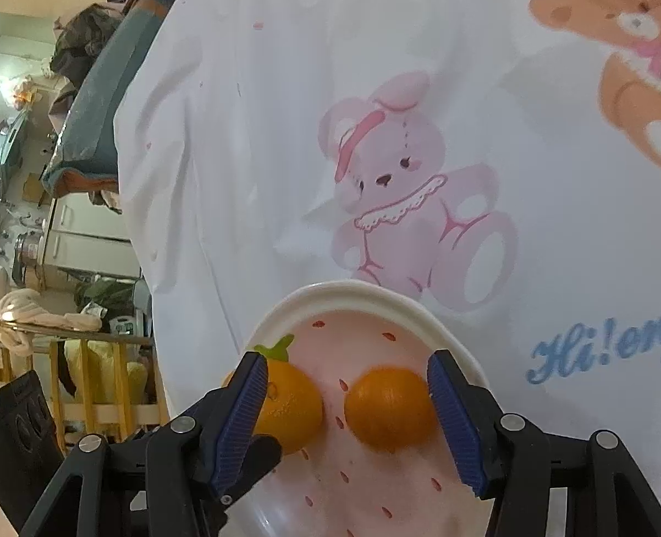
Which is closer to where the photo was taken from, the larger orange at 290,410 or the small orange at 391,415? The small orange is closest.
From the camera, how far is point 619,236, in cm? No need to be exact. Close to 9 cm.
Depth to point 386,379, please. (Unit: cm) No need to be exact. It's roughly 14 cm from the lens.
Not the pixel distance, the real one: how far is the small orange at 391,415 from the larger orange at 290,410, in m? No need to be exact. About 0.06 m apart.
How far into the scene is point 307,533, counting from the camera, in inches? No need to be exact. That's 7 in.
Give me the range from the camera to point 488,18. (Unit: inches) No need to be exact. 5 in or so.
